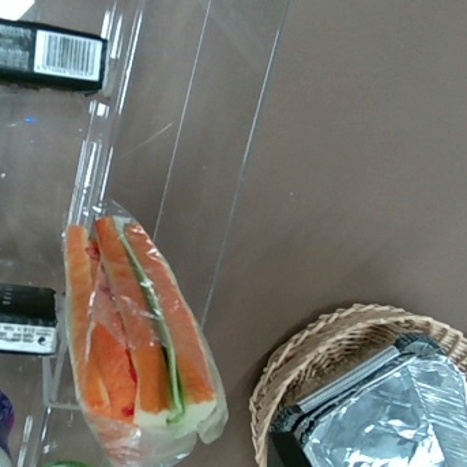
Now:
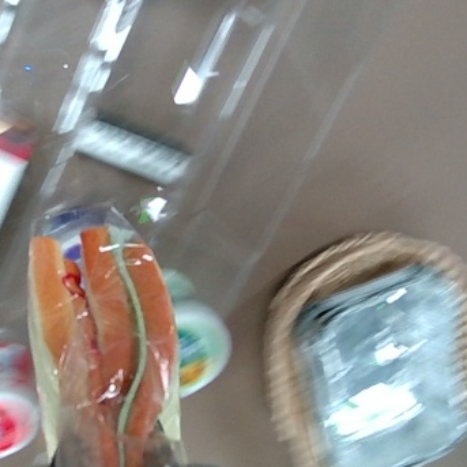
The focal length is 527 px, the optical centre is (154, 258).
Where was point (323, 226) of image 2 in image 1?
[287, 306]
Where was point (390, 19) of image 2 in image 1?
[304, 62]
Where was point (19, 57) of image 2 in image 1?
out of view
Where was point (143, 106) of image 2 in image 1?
[37, 230]
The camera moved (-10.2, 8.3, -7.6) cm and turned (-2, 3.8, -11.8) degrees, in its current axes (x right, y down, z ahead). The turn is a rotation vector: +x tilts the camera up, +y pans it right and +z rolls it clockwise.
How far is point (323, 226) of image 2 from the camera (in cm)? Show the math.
Same point in image 1: (287, 306)
Lens distortion: small
Without the rotation = (287, 306) rotated by (2, -3.8, 11.8) degrees = (240, 309)
Shift in x = 240 - 323 = -83 px
Pixels from centre = 240 - 154 = 86 px
Depth = (focal length × move right - pixels from centre × move ahead) / shift = (527 × (-10.2) - 86 × (-7.6)) / (-83) = (-5375.4 - (-653.6)) / (-83) = -4721.8 / (-83) = 56.9 cm
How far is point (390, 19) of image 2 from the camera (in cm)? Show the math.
Same point in image 1: (304, 62)
Lens distortion: small
Without the rotation = (304, 62) rotated by (2, -3.8, 11.8) degrees = (307, 76)
Shift in x = 307 - 390 = -83 px
Pixels from centre = 307 - 154 = 153 px
Depth = (focal length × move right - pixels from centre × move ahead) / shift = (527 × (-10.2) - 153 × (-7.6)) / (-83) = (-5375.4 - (-1162.8)) / (-83) = -4212.6 / (-83) = 50.8 cm
